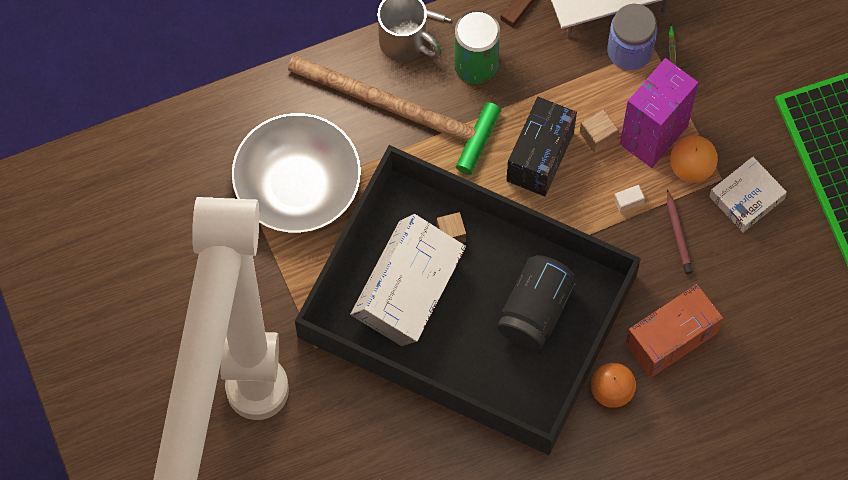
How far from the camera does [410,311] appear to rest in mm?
3438

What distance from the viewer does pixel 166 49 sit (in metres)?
4.540

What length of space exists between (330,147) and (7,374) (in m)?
1.018

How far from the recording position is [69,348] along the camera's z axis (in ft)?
11.473

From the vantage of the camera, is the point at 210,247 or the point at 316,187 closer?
the point at 210,247

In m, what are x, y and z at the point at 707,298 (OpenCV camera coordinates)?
(0.402, 0.083, 3.448)

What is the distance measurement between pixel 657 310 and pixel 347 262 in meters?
0.457

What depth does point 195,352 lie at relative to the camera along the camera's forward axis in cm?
291.1

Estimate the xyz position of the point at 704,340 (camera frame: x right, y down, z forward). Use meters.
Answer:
(0.402, 0.144, 3.487)

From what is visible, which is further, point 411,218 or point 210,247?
point 411,218

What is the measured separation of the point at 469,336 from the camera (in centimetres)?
349.6

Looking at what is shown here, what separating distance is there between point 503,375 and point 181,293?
48.2 centimetres

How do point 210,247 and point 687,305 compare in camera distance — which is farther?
point 687,305

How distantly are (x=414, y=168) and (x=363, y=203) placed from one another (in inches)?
3.98

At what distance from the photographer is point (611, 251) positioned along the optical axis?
11.382ft

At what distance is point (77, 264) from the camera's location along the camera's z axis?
139.46 inches

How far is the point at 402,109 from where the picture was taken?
359.9 centimetres
